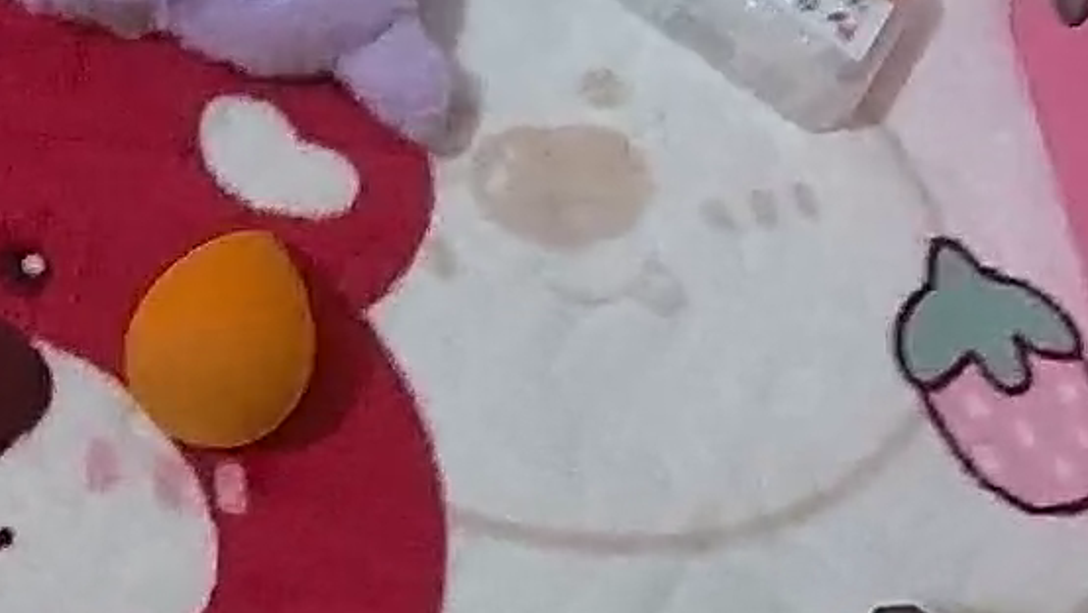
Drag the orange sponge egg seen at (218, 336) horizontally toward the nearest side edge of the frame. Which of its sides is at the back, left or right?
right
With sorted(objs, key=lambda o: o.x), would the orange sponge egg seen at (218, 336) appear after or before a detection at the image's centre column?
before
